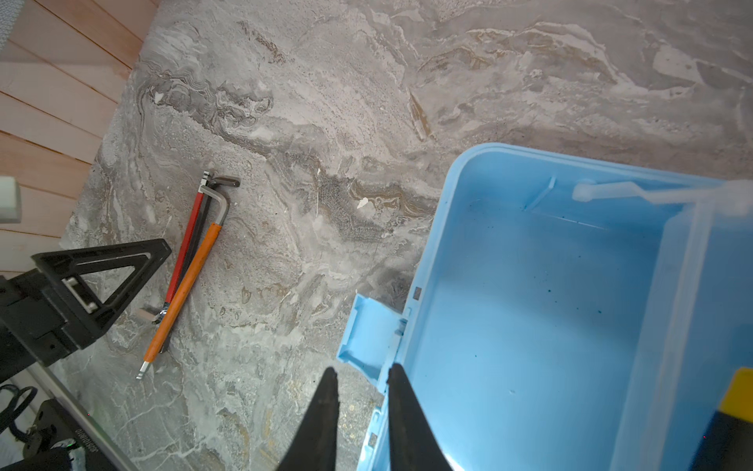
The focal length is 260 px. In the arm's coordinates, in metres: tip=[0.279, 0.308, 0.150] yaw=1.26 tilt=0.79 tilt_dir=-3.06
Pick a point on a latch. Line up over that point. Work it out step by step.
Latch: at (367, 338)
Going straight down, the gripper lands at: (393, 351)
Offset right in the image ≈ -0.029 m
Offset up in the image ≈ 0.001 m
Image right, in the arm's axes = (cos(yaw), sin(yaw)) = (cos(1.26), sin(1.26)) = (0.306, 0.952)
Image up, in the arm's axes = (-sin(yaw), cos(yaw)) = (-0.952, 0.306)
Move = offset right × image right + offset up × image up = -0.029 × (0.306, 0.952) + 0.001 × (-0.952, 0.306) = (-0.010, -0.027) m
Target = tip + move = (0.279, 0.308) + (-0.010, -0.027) = (0.269, 0.281) m
Length of the move = √((-0.010)² + (-0.027)²) = 0.029 m
Lined up to begin with (within 0.02 m)? 0.029 ≥ 0.02, so no
